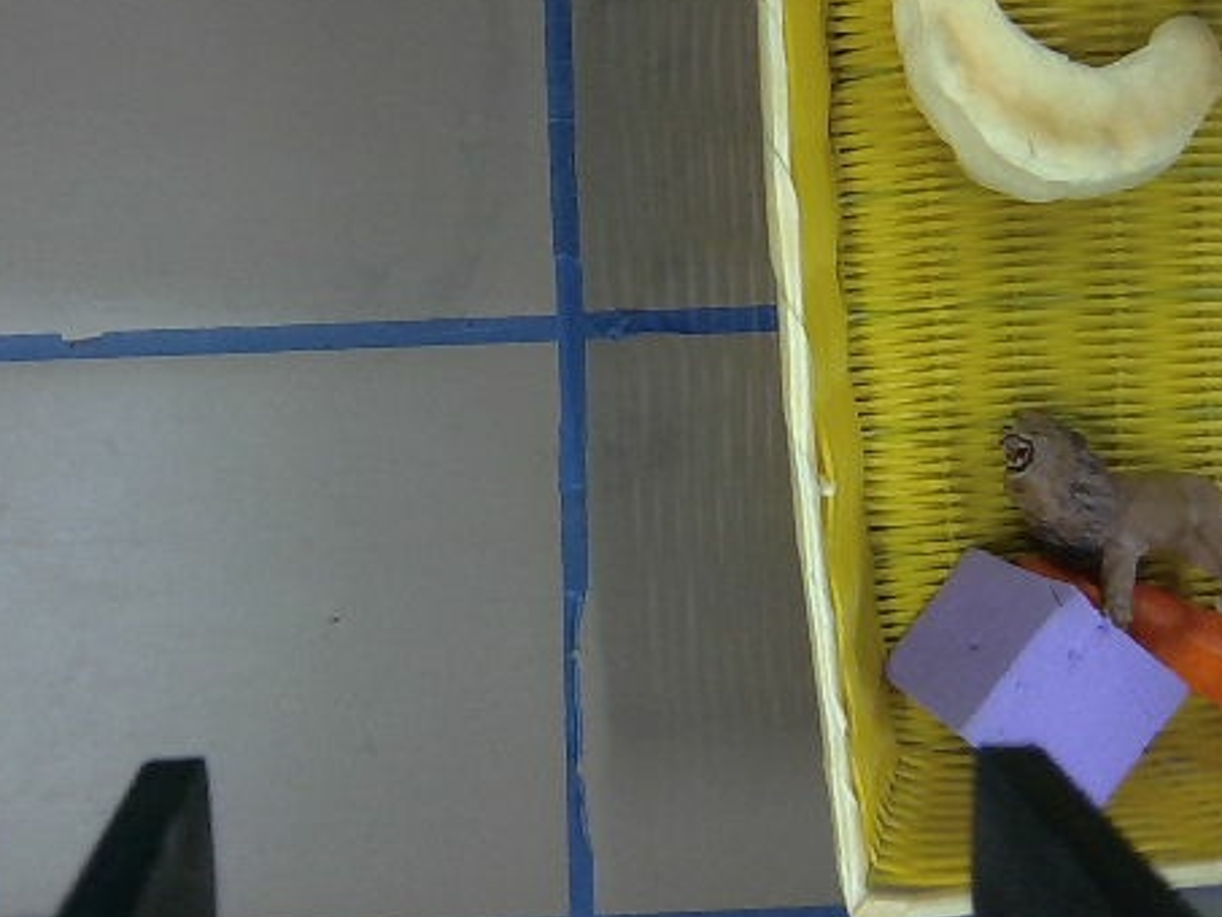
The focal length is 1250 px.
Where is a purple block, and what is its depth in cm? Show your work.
Location: (1010, 656)
Edges: (987, 743), (1092, 605)
Apparent span = sqrt((1092 - 987)^2 + (743 - 605)^2) = 173 px
Real span ≈ 5.6 cm
Distance from the camera = focal length * real span / apparent span = 1250 * 5.6 / 173 = 40.5 cm
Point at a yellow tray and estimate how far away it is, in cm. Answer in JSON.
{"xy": [1172, 314], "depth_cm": 45.6}
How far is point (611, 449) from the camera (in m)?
0.468
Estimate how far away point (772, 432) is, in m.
0.468
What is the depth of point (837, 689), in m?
0.402
